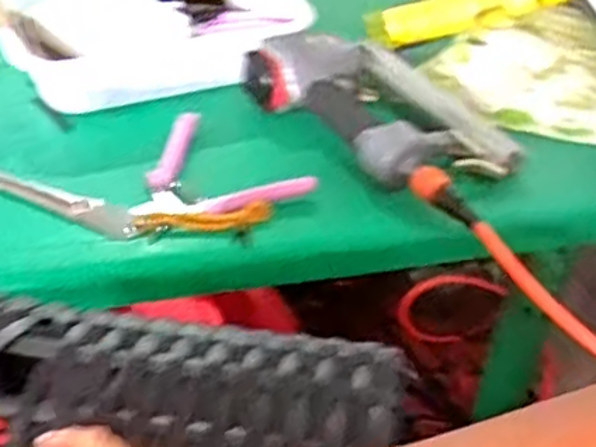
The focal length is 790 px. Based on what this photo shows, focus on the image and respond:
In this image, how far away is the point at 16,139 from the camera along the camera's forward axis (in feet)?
2.303

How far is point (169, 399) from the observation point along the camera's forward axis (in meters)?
0.368

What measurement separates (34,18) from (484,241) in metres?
0.480

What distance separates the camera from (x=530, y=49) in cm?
74.7

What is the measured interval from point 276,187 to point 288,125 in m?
0.086

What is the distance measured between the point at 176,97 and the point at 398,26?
0.255m

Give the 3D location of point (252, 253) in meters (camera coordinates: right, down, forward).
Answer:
(-0.036, 0.024, 0.622)

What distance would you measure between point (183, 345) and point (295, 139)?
337 mm

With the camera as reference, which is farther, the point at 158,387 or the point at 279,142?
the point at 279,142

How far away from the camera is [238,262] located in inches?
24.56

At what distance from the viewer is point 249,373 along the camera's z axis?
14.82 inches

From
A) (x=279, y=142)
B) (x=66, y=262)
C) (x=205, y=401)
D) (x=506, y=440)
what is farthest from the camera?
(x=279, y=142)

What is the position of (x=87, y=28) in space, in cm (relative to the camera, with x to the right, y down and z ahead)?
(-20.2, -18.7, 76.2)

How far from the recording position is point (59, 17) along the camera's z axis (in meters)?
0.772

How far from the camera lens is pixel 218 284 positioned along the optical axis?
2.068 ft

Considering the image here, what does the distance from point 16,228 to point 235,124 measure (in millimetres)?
211

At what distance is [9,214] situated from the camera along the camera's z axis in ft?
2.076

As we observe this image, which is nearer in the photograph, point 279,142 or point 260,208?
point 260,208

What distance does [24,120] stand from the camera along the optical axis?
72.0cm

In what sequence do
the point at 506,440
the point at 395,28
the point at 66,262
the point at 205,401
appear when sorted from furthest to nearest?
the point at 395,28, the point at 66,262, the point at 205,401, the point at 506,440

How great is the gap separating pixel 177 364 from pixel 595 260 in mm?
613

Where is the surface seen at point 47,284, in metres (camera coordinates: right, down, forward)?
(-0.190, 0.046, 0.604)

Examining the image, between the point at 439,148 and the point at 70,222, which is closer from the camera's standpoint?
the point at 70,222
